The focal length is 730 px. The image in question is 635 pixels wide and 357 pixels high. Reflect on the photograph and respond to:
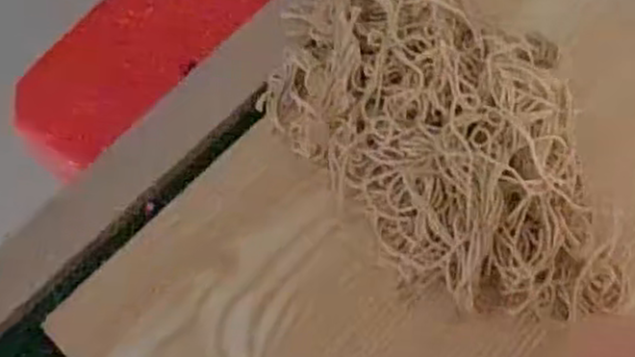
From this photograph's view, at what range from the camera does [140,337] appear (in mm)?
457

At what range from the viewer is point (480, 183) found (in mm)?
409

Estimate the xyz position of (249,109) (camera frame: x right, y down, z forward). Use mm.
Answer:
(-44, -47, 504)

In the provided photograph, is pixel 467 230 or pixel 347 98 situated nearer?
pixel 467 230

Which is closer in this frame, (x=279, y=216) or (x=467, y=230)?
(x=467, y=230)

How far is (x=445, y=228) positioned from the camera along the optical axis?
1.376 feet

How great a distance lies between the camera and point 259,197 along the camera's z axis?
1.556ft

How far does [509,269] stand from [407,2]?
18.4cm

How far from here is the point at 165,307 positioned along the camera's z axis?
462 mm

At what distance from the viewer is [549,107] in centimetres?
41.3

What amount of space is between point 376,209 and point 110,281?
0.169 m

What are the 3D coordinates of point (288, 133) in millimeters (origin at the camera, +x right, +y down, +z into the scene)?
(-18, -29, 481)

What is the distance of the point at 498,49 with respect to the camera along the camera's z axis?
0.425 m

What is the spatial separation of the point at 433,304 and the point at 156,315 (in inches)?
6.54

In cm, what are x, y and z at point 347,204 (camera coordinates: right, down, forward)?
(1.9, 1.6, 45.0)

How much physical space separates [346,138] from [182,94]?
0.152 m

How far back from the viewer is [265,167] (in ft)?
1.579

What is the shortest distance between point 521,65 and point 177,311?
253 millimetres

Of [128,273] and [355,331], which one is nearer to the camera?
[355,331]

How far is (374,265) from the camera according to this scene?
437 mm

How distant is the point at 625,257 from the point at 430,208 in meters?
0.119
